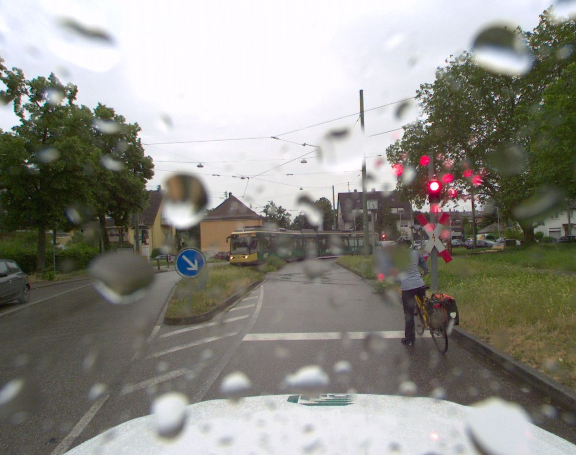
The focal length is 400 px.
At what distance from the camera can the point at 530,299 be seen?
6418 millimetres

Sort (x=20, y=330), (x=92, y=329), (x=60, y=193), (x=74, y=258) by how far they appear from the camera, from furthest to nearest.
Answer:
(x=74, y=258), (x=60, y=193), (x=20, y=330), (x=92, y=329)

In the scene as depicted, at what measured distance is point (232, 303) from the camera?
10.7 m

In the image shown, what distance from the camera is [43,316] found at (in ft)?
35.4

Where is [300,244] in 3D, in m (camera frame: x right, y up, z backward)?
(1.55, -1.85, -42.96)

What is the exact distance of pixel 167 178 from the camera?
8938 mm

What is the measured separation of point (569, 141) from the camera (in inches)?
739

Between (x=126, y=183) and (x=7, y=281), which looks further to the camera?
(x=126, y=183)

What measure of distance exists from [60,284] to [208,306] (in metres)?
16.3

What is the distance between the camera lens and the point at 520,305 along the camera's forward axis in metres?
6.43

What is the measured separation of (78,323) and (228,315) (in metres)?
3.36

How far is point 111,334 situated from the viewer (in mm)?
8198

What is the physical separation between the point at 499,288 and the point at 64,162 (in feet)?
71.1

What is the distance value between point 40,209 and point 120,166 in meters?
8.71

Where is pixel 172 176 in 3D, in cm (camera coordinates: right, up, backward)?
(-251, 108, -902)

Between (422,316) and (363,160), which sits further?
(363,160)

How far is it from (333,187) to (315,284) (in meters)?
56.2

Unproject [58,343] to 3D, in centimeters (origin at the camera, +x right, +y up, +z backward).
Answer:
(-403, -204, -728)

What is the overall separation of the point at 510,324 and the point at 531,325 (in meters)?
0.31

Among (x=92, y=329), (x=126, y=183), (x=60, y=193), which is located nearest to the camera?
(x=92, y=329)

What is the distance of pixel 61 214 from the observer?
2287 centimetres

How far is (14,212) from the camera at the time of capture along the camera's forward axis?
867 inches

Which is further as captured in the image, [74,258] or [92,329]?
[74,258]
